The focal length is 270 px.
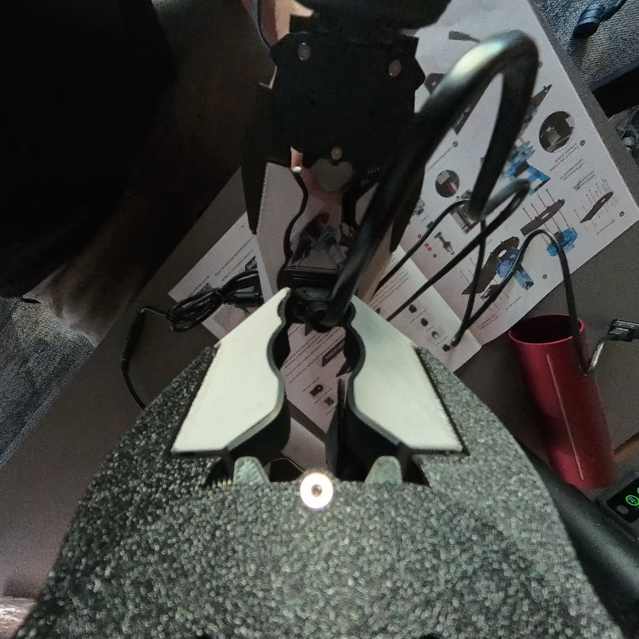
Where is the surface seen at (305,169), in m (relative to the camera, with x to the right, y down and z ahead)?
(-0.010, -0.106, 0.190)

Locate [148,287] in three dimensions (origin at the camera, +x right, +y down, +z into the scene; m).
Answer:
(-0.176, -0.033, 0.277)

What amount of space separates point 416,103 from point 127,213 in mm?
368

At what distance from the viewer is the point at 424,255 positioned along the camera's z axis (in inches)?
11.09

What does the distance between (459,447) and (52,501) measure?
49.6cm

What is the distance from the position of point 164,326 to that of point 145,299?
0.033 metres

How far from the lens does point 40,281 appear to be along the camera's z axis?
0.371 meters

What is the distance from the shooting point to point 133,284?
388 mm

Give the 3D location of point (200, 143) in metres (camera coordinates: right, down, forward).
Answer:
(-0.153, -0.225, 0.343)

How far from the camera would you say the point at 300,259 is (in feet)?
0.908

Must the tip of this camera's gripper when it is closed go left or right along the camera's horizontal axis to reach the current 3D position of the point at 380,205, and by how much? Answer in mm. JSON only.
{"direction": "right", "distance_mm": 19}

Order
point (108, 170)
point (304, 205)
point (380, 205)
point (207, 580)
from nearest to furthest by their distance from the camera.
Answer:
1. point (207, 580)
2. point (380, 205)
3. point (304, 205)
4. point (108, 170)

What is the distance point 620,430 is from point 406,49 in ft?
1.659

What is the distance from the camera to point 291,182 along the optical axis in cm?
15.3

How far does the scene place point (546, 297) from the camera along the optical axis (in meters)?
0.303

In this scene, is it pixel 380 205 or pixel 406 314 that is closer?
pixel 380 205

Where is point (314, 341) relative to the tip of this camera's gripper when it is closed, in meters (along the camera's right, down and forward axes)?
(-0.005, 0.040, 0.149)

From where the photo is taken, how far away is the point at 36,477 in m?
0.324

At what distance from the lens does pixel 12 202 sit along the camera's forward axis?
9.87 inches

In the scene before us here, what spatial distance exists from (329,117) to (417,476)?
15.9 cm

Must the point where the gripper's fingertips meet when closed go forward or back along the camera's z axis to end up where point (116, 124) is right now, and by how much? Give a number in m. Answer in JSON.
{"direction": "forward", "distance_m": 0.138}

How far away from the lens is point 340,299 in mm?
101

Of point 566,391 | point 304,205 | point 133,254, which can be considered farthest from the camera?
point 133,254

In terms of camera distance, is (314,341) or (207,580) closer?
(207,580)

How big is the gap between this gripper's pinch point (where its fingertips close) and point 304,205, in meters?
0.057

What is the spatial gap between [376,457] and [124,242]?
0.435m

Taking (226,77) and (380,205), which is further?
(226,77)
